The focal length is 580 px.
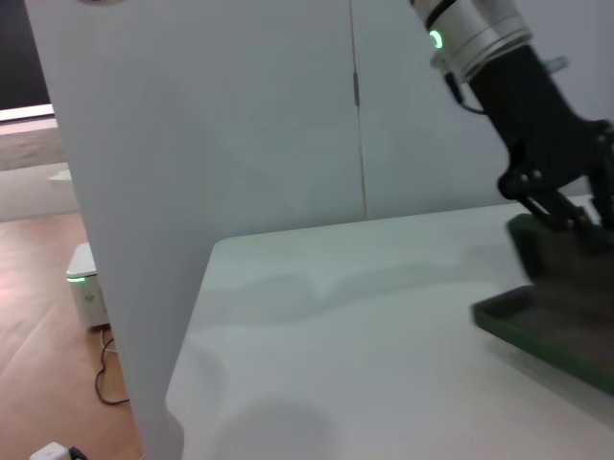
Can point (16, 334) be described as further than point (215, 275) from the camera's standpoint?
Yes

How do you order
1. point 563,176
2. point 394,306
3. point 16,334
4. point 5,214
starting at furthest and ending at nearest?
point 5,214 > point 16,334 > point 394,306 > point 563,176

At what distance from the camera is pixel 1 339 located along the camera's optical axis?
2283 mm

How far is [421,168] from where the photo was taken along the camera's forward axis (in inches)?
32.72

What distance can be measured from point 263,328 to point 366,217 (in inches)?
13.19

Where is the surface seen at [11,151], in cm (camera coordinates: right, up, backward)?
(-210.5, 55.8, -408.8)

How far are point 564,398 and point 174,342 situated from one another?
611 millimetres

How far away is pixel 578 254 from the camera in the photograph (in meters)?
0.448

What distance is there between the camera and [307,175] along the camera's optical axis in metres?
0.814

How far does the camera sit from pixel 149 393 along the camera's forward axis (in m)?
0.921

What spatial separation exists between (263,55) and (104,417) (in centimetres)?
142.1

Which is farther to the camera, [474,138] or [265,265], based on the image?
[474,138]

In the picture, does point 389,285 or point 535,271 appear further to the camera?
point 389,285

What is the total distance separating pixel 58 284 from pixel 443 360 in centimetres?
259.6

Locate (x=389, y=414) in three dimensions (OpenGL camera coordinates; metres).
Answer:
(0.055, -0.134, -0.427)

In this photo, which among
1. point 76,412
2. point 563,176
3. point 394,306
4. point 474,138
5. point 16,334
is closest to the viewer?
point 563,176

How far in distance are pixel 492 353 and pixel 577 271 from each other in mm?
97

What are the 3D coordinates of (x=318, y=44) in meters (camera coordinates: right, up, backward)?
(0.007, 0.240, -0.747)

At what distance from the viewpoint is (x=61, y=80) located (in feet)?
2.411

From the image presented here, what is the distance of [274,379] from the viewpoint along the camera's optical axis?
47.9 centimetres

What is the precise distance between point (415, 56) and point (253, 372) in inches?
19.00

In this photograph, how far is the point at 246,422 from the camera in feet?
1.416

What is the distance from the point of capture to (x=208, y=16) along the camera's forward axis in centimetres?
72.0
